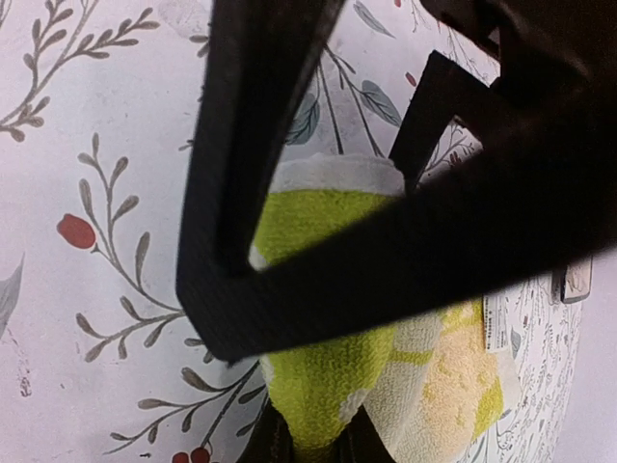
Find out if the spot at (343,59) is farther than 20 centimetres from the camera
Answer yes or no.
No

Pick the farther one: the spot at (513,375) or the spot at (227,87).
The spot at (513,375)

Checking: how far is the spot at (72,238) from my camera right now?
7 centimetres

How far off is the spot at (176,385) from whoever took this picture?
8 centimetres

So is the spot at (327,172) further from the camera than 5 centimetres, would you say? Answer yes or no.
Yes

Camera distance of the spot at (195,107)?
9 centimetres

